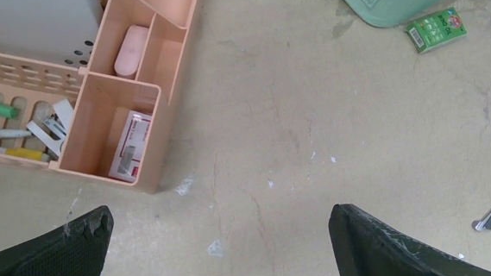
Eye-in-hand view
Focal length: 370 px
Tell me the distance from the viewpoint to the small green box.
408 millimeters
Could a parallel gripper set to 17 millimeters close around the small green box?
Nope
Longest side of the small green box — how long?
60 millimeters
